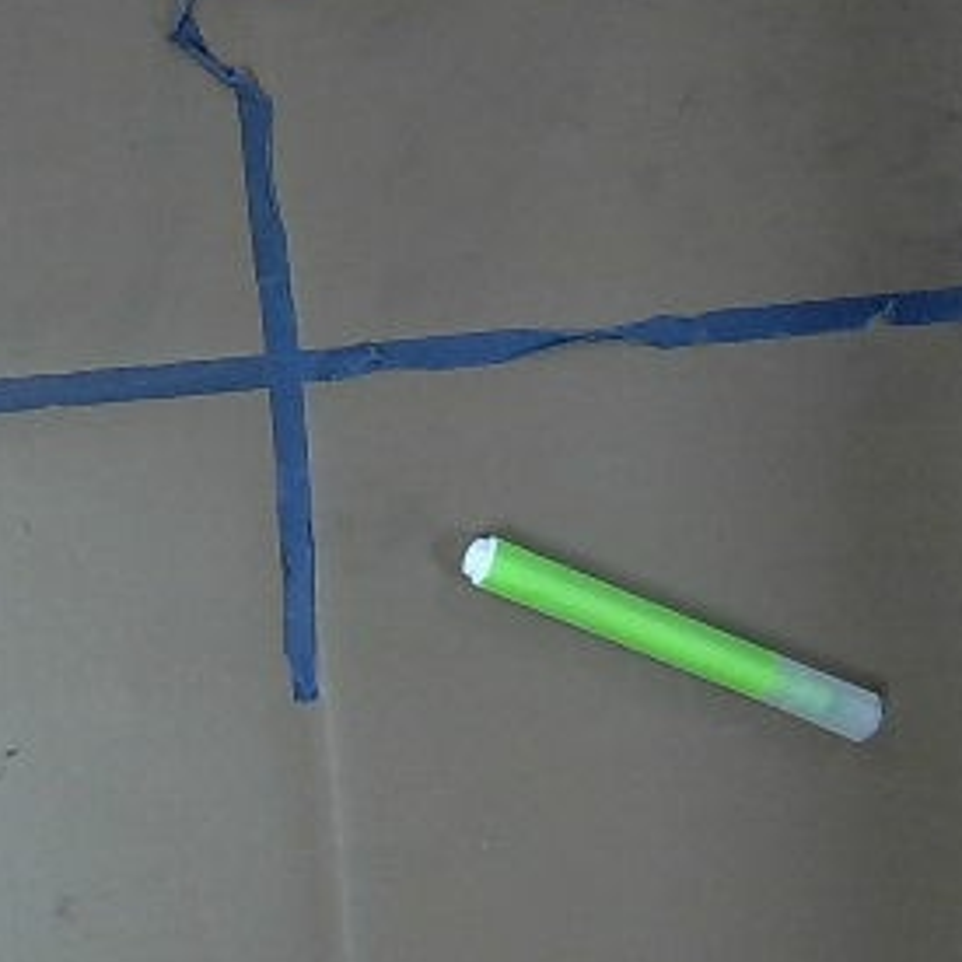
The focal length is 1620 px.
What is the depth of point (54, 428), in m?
0.484
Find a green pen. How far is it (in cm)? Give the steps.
Position in the image: (505, 568)
Opposite edges: (465, 553), (879, 724)
Apparent span = sqrt((879 - 465)^2 + (724 - 553)^2) = 448 px
Actual span: about 13.8 cm
Distance = focal length * actual span / apparent span = 1620 * 13.8 / 448 = 49.9 cm
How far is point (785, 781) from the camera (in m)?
0.501
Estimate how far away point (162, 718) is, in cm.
49.6
